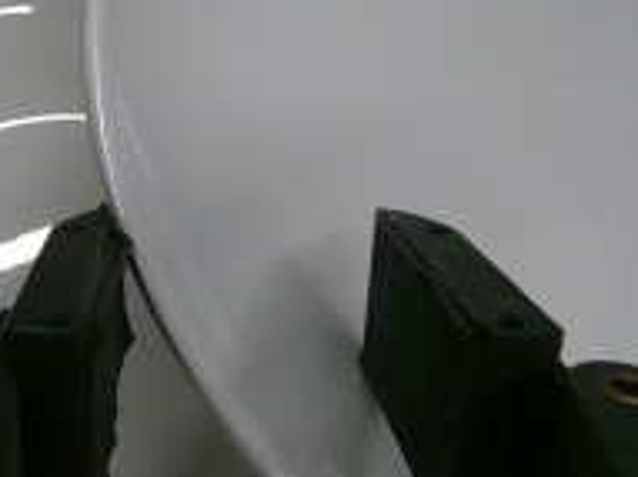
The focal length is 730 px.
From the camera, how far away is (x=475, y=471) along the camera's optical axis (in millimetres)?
76

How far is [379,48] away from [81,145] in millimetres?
76

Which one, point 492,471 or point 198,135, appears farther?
point 198,135

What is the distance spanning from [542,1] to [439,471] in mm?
128

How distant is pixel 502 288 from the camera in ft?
0.263

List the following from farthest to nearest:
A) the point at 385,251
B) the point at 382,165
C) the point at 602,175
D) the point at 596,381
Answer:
the point at 602,175
the point at 382,165
the point at 385,251
the point at 596,381

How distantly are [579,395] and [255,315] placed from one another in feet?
0.132

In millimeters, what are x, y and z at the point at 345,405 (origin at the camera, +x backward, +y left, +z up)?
(-94, -3, -21)

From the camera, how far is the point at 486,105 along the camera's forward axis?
14.7 centimetres

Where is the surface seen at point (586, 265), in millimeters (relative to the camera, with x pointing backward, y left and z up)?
(-138, -46, -5)

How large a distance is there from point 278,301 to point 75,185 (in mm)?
87

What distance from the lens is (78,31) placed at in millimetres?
172

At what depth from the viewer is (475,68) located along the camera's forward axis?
151 mm

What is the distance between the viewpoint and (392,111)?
13.2 centimetres

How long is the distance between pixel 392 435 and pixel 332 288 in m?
0.021

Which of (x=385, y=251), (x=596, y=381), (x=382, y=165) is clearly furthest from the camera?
(x=382, y=165)

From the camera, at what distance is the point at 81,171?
167mm

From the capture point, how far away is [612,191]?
0.500 feet

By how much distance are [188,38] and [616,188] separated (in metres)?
0.092

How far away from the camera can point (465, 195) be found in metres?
0.132

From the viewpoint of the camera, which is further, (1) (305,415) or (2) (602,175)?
(2) (602,175)

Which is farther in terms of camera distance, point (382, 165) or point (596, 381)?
point (382, 165)

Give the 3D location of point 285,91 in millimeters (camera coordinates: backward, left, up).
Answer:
(-117, 6, 24)
